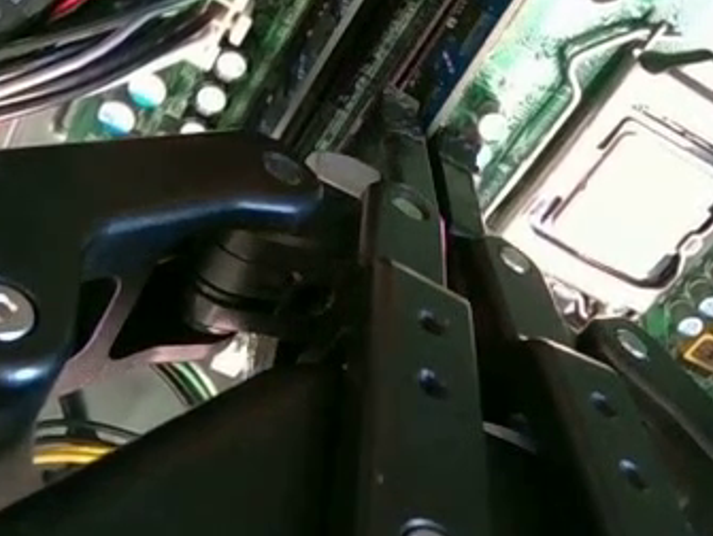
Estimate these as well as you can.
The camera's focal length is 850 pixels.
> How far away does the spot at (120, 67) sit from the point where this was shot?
roughly 0.126 meters
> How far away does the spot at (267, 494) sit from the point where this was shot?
roughly 0.073 meters
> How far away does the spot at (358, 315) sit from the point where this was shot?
roughly 0.095 meters
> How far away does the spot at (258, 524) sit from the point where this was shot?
roughly 0.070 meters
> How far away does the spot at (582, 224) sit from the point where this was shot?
roughly 0.193 meters
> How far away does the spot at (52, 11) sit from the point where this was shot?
roughly 0.114 meters
